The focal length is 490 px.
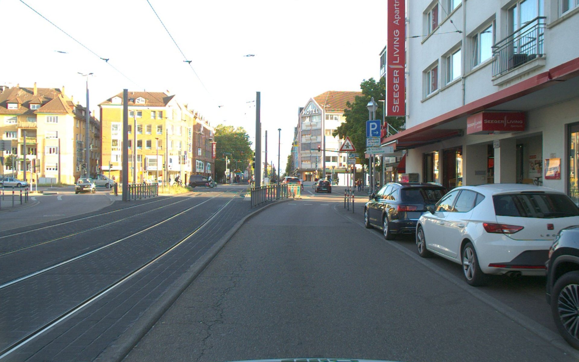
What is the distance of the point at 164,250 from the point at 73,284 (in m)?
3.27

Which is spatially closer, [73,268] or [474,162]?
[73,268]

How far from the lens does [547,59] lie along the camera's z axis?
12983mm

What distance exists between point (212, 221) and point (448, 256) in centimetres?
994

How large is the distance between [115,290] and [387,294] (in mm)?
3632

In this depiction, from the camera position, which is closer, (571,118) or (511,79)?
(571,118)

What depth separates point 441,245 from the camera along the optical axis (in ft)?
28.4

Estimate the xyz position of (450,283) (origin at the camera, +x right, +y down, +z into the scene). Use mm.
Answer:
(2426, 1564, 7563)

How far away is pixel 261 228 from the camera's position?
601 inches

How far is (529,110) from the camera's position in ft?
45.4

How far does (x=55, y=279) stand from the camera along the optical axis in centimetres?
705

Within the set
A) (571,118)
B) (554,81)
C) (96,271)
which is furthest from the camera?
(571,118)

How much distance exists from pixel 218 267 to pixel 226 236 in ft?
12.6

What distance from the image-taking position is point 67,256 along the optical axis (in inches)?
354

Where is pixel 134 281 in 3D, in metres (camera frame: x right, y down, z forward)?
(-2.25, 1.39, 6.84)

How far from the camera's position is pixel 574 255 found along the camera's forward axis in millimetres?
4605

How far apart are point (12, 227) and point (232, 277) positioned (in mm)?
10921

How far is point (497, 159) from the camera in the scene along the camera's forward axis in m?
16.0

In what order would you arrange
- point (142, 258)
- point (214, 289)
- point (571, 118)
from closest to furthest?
point (214, 289) → point (142, 258) → point (571, 118)

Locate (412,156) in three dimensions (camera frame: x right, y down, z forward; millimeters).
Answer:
(6484, -1137, 26680)

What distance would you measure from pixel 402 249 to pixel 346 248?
1.26 meters

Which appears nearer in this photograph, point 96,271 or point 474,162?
point 96,271

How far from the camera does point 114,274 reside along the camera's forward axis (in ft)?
24.5
